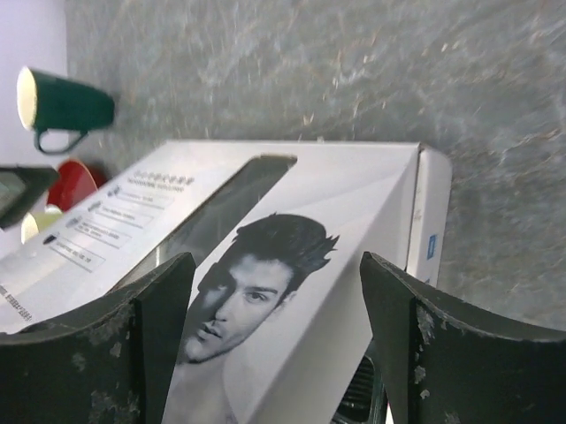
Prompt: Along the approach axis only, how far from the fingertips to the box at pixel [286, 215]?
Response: ~1.5 inches

